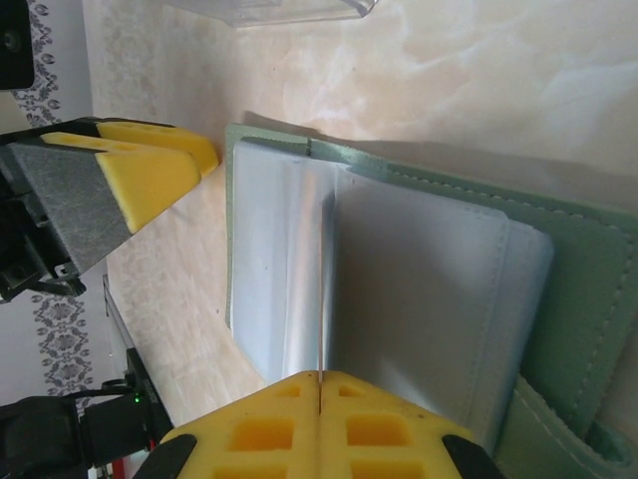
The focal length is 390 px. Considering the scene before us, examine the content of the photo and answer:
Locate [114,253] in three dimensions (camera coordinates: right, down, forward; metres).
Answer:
(-0.286, 0.014, 0.544)

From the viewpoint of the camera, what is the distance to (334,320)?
129 millimetres

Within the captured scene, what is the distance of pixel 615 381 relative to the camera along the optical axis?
0.074 metres

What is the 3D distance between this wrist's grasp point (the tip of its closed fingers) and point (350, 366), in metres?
0.034

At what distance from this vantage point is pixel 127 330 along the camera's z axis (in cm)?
54.8

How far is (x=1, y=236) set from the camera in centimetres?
16.5

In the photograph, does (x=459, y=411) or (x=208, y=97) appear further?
(x=208, y=97)

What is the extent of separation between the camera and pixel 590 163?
7.2 centimetres

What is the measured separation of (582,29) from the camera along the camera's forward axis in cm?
7.1

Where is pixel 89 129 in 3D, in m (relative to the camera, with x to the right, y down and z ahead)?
(-0.119, -0.059, 0.201)

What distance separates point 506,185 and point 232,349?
18.7cm

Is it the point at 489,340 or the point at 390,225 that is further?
the point at 390,225

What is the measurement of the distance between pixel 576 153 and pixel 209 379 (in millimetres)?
259

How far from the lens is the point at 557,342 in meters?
0.079

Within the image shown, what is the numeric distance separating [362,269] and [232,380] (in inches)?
6.14

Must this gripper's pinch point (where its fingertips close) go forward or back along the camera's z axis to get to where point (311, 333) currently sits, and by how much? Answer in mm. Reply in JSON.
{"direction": "forward", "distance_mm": 43}

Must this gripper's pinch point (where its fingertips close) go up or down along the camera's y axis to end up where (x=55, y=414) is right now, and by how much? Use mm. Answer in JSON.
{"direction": "down", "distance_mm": 132}

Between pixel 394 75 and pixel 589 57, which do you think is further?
pixel 394 75

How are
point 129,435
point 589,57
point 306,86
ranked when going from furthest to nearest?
point 129,435, point 306,86, point 589,57

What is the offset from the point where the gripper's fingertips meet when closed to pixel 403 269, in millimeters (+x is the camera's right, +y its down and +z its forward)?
(21, -29, 9)

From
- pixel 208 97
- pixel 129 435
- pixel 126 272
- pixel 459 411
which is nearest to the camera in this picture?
pixel 459 411

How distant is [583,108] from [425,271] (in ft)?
0.151

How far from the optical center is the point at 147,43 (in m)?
0.291

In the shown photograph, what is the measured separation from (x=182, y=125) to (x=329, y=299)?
0.578 feet

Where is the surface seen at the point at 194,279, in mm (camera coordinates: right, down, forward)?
(-86, 25, 270)

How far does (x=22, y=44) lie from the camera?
183 mm

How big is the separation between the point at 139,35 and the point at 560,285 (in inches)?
13.53
